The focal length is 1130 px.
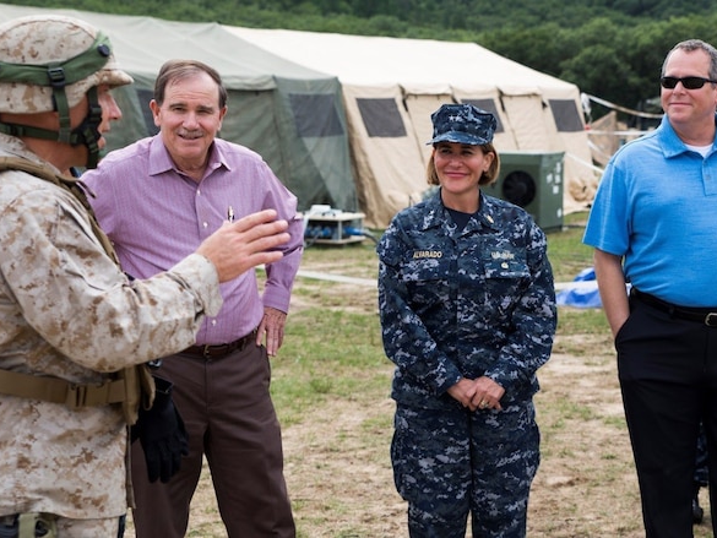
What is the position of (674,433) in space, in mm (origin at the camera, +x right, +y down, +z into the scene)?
(1104, 574, 3946)

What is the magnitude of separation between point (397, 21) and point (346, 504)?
43.7m

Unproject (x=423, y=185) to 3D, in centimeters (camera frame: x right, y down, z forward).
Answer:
(102, -131, 1785)

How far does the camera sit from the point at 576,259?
1331 centimetres

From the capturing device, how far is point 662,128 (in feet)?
13.0

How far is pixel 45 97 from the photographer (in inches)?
98.3

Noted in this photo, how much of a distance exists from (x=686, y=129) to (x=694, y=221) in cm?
33

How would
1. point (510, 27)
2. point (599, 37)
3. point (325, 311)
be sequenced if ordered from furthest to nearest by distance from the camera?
1. point (510, 27)
2. point (599, 37)
3. point (325, 311)

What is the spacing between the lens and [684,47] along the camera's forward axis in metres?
3.95

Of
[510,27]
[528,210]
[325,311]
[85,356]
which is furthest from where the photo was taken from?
[510,27]

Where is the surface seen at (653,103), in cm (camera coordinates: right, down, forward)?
(673, -377, 2576)

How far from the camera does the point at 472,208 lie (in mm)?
3803

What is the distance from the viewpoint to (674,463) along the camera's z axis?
13.0 feet

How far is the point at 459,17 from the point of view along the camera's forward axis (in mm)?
55492

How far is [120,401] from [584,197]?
18759 mm

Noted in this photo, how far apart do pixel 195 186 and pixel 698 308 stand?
1.73 metres

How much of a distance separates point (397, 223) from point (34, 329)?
5.36 feet

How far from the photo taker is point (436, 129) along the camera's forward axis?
3.81 m

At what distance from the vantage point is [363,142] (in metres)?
17.1

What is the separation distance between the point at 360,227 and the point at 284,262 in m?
11.4

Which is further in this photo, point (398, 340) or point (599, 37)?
point (599, 37)

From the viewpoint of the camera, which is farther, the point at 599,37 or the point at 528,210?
the point at 599,37

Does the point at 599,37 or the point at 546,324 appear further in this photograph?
the point at 599,37
